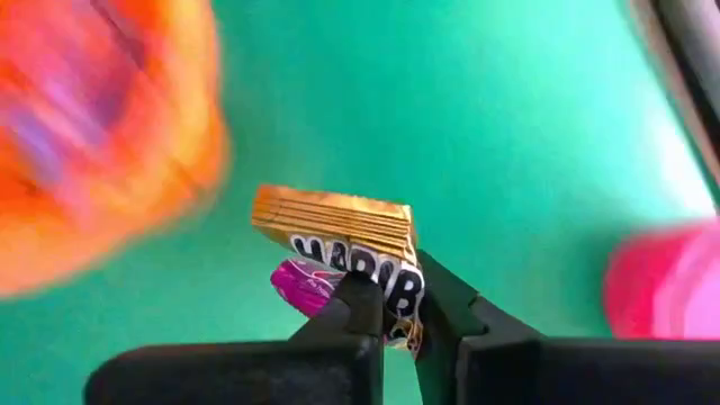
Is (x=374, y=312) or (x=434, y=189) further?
(x=434, y=189)

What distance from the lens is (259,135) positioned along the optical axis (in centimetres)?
24.0

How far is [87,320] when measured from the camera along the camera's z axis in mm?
219

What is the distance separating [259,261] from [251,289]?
0.060 feet

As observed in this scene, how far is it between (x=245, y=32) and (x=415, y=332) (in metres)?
0.234

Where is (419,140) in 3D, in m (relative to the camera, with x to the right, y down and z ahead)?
(0.036, -0.044, 0.253)

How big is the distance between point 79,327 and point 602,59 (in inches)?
15.76

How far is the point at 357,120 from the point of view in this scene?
249 millimetres

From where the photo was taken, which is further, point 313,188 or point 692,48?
point 692,48

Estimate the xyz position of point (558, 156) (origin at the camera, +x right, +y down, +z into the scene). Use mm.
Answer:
(139, -34, 264)

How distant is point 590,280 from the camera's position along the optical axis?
0.260 meters

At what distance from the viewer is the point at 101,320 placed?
0.220 meters

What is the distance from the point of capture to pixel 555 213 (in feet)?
0.856

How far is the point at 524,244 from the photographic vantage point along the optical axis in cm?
25.6

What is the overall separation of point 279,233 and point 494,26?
0.806 ft

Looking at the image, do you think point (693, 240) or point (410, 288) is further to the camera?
point (693, 240)

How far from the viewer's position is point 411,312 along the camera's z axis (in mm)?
87

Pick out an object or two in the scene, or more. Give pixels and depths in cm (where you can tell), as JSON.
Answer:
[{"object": "gold-brown candy packet", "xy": [335, 223], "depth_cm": 9.3}, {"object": "magenta scrap", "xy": [300, 280]}]
